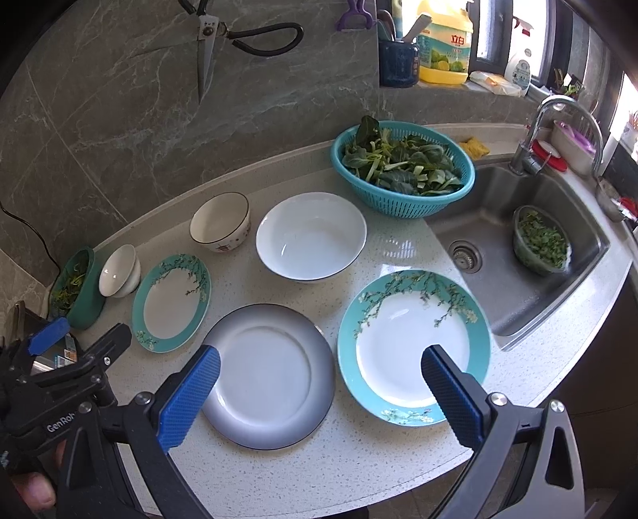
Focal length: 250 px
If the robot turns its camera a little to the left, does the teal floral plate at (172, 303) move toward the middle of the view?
yes
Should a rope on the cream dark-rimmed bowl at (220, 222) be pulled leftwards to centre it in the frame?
no
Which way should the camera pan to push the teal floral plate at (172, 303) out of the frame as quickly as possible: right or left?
right
